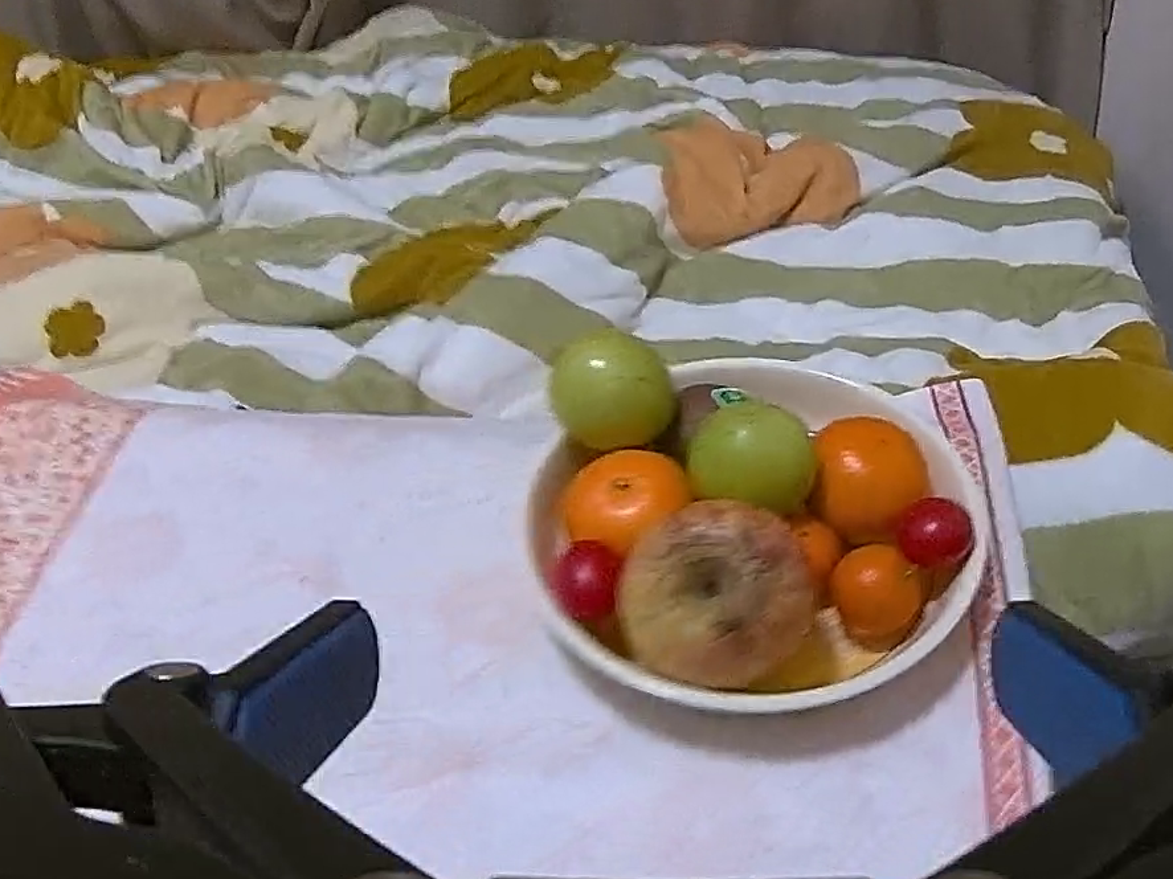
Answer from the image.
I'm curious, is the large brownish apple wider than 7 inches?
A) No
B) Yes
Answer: A)
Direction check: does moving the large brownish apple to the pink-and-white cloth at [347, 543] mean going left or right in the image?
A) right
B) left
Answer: B)
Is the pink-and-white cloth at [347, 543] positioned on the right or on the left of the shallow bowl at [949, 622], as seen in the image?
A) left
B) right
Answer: A)
